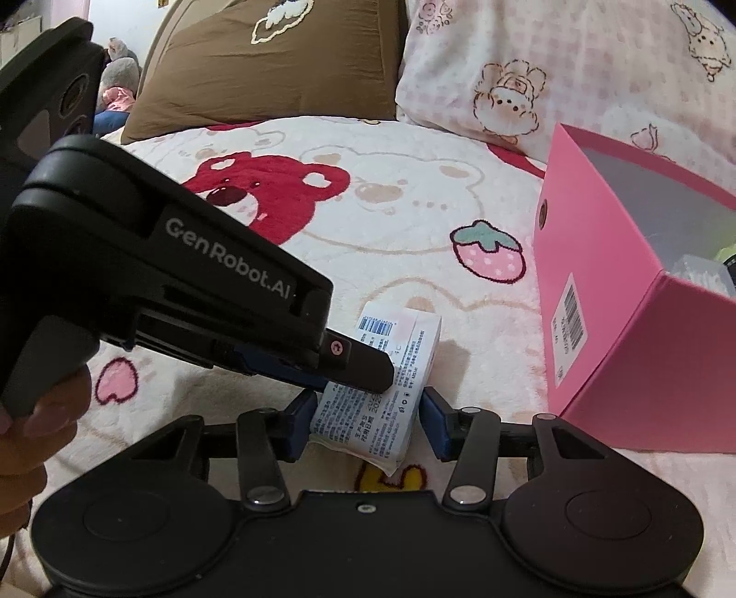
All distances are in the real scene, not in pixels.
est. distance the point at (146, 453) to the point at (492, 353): 7.0 in
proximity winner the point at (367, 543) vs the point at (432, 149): the point at (367, 543)
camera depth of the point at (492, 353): 7.5 in
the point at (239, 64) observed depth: 18.4 in
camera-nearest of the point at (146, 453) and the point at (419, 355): the point at (146, 453)
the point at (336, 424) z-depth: 4.8 in
